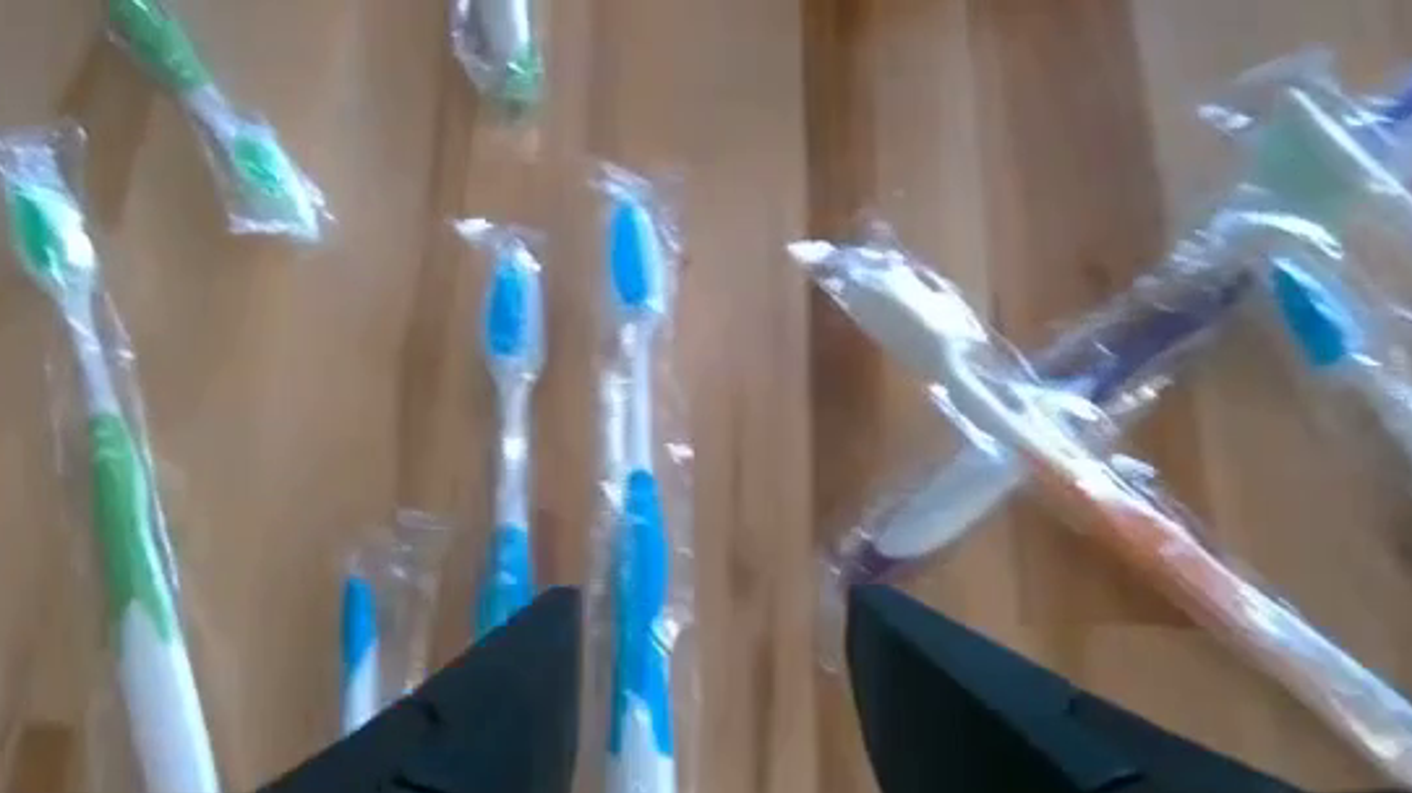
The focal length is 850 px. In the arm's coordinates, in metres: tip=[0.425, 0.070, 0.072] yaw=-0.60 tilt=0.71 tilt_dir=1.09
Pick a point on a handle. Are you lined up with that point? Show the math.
Handle: at (640, 734)
Where the gripper would land if lowered vertically: (736, 675)
Gap right in the picture ≈ -0.020 m
Gap up in the picture ≈ -0.013 m
Picture right, in the arm's axes = (cos(yaw), sin(yaw)) = (cos(-0.60), sin(-0.60)) = (0.825, -0.565)
Picture up, in the arm's axes = (-sin(yaw), cos(yaw)) = (0.565, 0.825)
Move = gap right * picture right + gap up * picture up = -0.020 * (0.825, -0.565) + (-0.013) * (0.565, 0.825) = (-0.024, 0.001) m
Target = tip + move = (0.425, 0.070) + (-0.024, 0.001) = (0.401, 0.071) m
Distance to move = sqrt((-0.024)^2 + 0.001^2) = 0.024 m
Lined up (within 0.02 m)? 0.024 >= 0.02, so no
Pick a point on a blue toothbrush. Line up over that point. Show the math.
Blue toothbrush: at (512, 337)
Where the gripper would land if lowered vertically: (736, 675)
Gap right in the picture ≈ -0.048 m
Gap up in the picture ≈ 0.072 m
Picture right, in the arm's axes = (cos(yaw), sin(yaw)) = (cos(-0.60), sin(-0.60)) = (0.825, -0.565)
Picture up, in the arm's axes = (-sin(yaw), cos(yaw)) = (0.565, 0.825)
Move = gap right * picture right + gap up * picture up = -0.048 * (0.825, -0.565) + 0.072 * (0.565, 0.825) = (0.001, 0.087) m
Target = tip + move = (0.425, 0.070) + (0.001, 0.087) = (0.426, 0.157) m
Distance to move = sqrt(0.001^2 + 0.087^2) = 0.087 m
Lined up to begin with (within 0.02 m)? 0.087 >= 0.02, so no
